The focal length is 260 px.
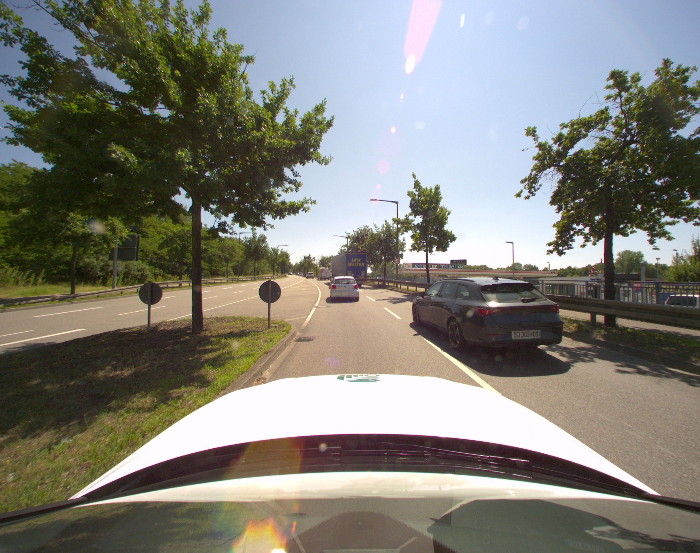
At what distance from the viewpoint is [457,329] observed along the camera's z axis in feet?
16.9

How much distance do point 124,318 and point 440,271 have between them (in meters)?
47.2

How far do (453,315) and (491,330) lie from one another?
1.09 metres

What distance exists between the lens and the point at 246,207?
694 cm

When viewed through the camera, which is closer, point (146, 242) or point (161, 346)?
point (161, 346)

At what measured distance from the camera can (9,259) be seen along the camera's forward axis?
69.9 feet

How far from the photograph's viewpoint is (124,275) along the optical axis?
91.0ft

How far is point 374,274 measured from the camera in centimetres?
4589

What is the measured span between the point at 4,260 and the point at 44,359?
27.3 metres

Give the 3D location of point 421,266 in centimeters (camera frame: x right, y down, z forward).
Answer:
(1285, -166, 5025)

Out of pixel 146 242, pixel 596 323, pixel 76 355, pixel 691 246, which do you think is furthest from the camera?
pixel 146 242

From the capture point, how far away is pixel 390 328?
7.50 metres

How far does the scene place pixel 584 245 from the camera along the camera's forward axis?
859cm

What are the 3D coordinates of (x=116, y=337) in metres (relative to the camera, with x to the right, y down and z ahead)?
(-5.56, 1.44, 6.11)

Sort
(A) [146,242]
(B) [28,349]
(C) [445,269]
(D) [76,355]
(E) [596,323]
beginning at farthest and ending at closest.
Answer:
1. (C) [445,269]
2. (A) [146,242]
3. (E) [596,323]
4. (B) [28,349]
5. (D) [76,355]

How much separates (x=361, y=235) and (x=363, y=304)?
29.9m

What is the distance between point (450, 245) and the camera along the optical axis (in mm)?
19108

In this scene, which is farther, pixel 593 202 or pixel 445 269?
pixel 445 269

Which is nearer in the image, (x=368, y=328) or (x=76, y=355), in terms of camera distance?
(x=76, y=355)

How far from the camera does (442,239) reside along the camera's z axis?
59.7ft

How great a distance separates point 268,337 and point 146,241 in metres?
39.9

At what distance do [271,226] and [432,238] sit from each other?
12.6 meters

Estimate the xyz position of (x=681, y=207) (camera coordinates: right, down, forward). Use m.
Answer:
(8.12, -1.66, 6.50)
